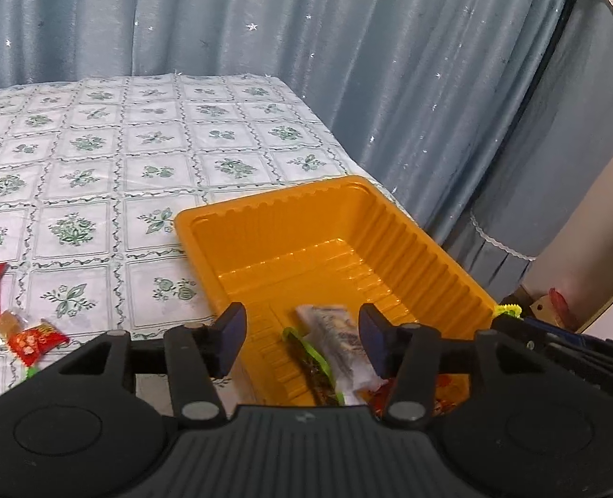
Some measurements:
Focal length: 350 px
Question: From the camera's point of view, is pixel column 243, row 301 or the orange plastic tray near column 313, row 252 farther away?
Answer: The orange plastic tray near column 313, row 252

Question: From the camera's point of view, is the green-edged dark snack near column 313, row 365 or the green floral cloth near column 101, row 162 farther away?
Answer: The green floral cloth

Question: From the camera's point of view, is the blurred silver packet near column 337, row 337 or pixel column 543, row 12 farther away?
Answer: Pixel column 543, row 12

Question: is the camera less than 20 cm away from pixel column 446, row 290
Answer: No

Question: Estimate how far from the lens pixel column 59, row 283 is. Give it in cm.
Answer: 26.4 cm

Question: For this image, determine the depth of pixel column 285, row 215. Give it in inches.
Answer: 13.3 in

